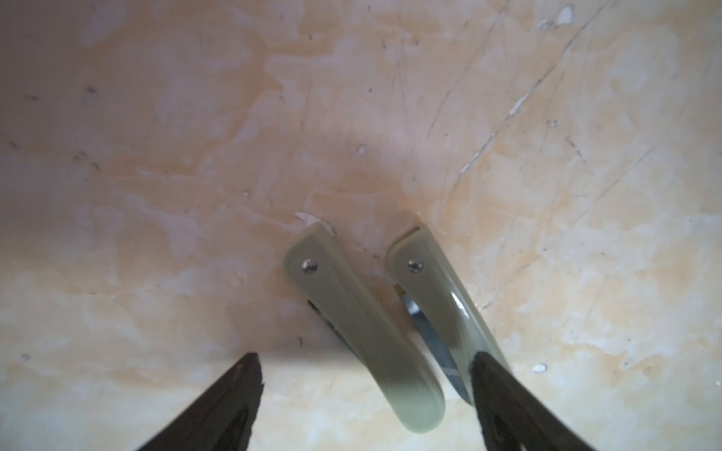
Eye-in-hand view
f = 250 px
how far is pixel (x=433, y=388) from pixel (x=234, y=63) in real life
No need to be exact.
The Euclidean distance from pixel (x=234, y=63) to pixel (x=433, y=388) measures 140 millimeters.

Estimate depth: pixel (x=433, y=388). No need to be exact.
Along the camera's viewing axis, pixel (x=433, y=388) is 108 millimeters out.

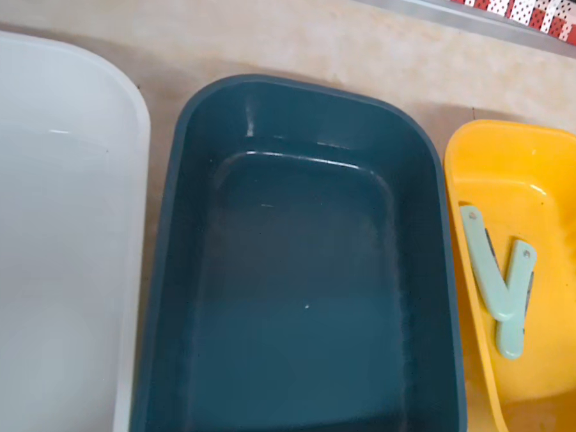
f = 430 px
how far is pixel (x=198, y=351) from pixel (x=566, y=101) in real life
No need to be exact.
The Euclidean distance from pixel (x=566, y=101) to pixel (x=198, y=351) measures 437 millimeters.

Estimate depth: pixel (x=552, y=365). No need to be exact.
Along the camera's viewing axis, pixel (x=552, y=365) is 299 millimeters out.

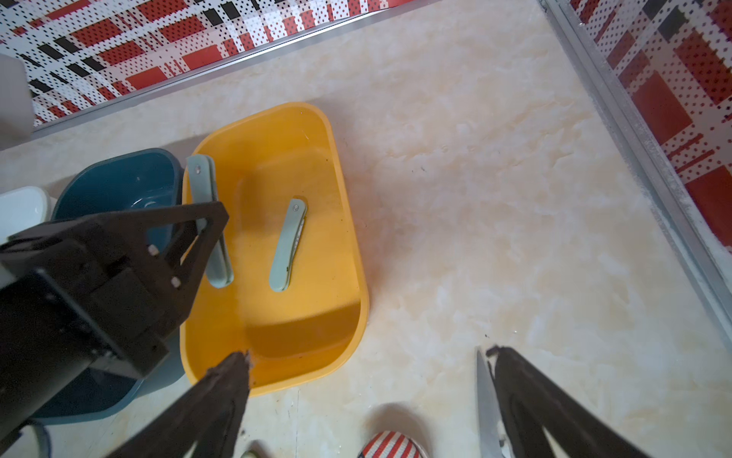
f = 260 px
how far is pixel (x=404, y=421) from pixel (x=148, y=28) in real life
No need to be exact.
The Euclidean distance from pixel (x=148, y=28) to pixel (x=404, y=421) measures 607 millimeters.

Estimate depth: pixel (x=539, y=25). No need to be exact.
Along the camera's viewing axis, pixel (x=539, y=25) is 328 millimeters out.

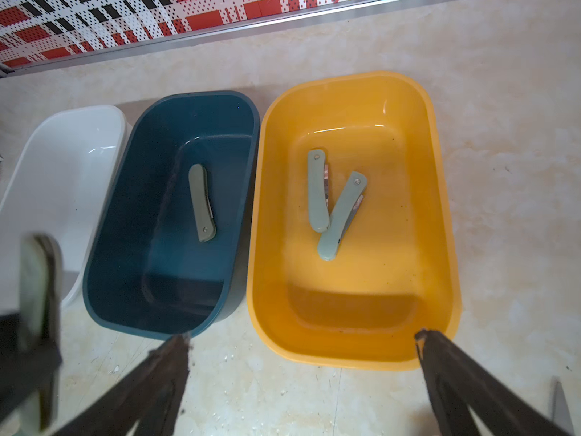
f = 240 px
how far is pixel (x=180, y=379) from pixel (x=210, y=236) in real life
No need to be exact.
The Euclidean distance from pixel (x=210, y=236) to pixel (x=180, y=379) measures 215 millimeters.

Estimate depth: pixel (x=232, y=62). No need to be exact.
Along the camera's viewing axis, pixel (x=232, y=62) is 393 millimeters out.

